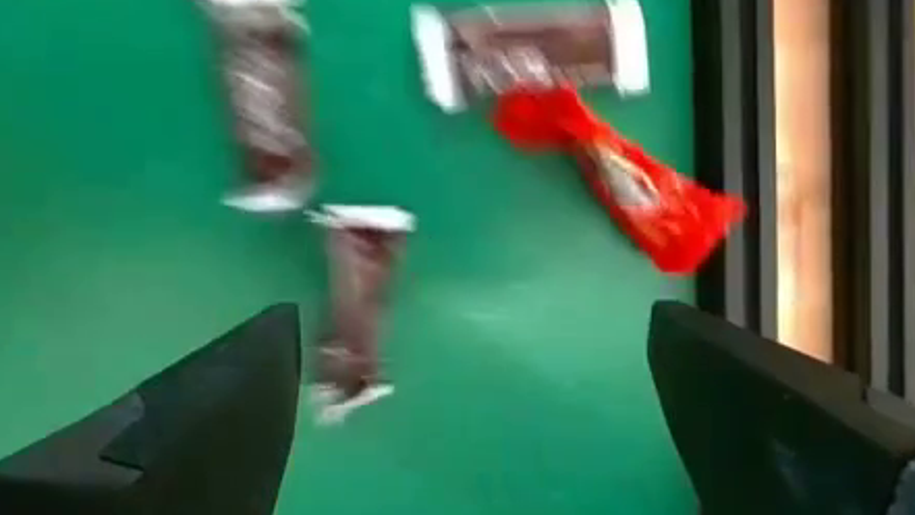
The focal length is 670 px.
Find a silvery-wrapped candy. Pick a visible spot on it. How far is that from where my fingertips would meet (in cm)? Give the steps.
Where the fingertips would meet: at (489, 329), depth ≈ 10.9 cm
Silvery-wrapped candy: at (501, 46), depth ≈ 23.9 cm
Ahead = object depth − fingertip depth = 23.9 − 10.9 = 13.0 cm
Right of the fingertips ≈ 1.7 cm
Down from the fingertips ≈ -7.8 cm
Distance = √(ahead² + right² + down²) = √(13.0² + 1.7² + (-7.8)²) = 15.3 cm
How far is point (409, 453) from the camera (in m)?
0.244
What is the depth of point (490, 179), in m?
0.243
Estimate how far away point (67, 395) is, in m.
0.234
